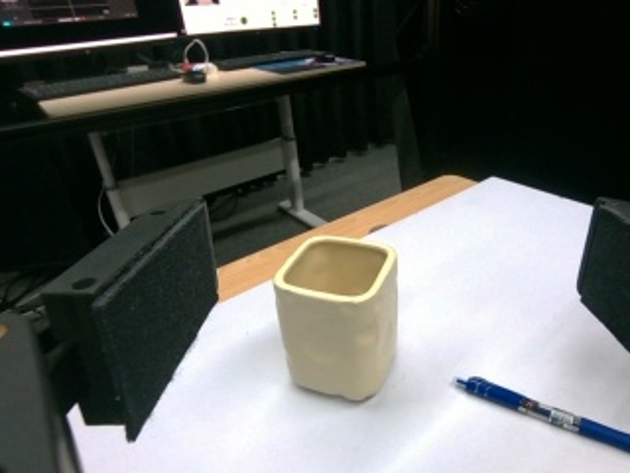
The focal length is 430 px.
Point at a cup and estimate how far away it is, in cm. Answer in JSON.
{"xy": [337, 316], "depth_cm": 29.9}
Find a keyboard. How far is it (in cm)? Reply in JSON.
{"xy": [95, 85], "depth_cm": 124.9}
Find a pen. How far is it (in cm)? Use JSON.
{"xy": [552, 414], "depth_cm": 32.0}
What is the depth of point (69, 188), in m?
1.49
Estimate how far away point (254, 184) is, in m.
2.39
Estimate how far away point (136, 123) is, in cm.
102.4
